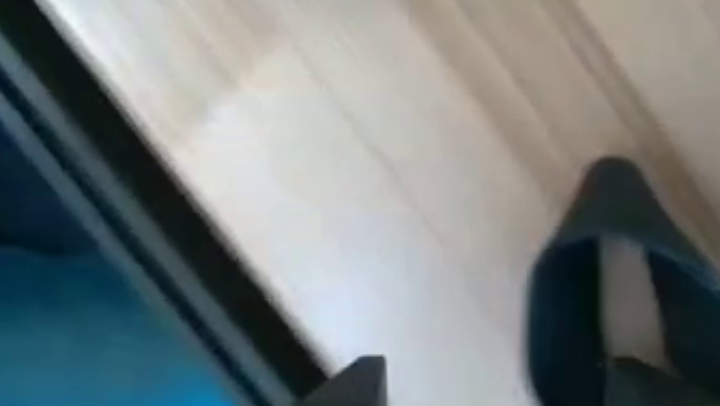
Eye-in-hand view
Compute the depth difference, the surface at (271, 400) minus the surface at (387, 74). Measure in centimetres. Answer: 3.4 centimetres.
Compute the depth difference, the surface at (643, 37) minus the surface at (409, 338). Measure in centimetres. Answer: -4.0 centimetres.
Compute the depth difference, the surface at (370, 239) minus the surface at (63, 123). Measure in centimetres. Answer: -2.4 centimetres.
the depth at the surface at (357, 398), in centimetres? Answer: 8.4 centimetres.
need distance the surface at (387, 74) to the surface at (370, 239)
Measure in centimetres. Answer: 3.4 centimetres.
